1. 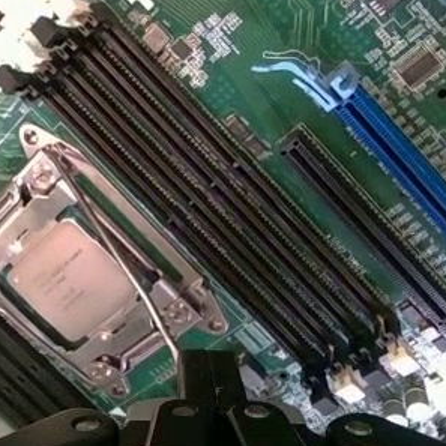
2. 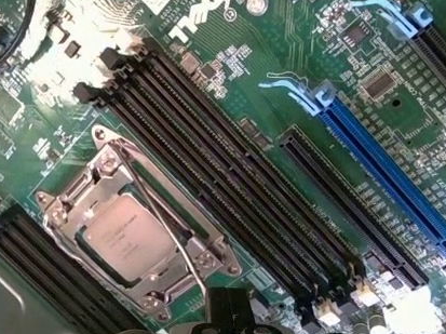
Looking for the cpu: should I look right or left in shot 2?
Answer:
left
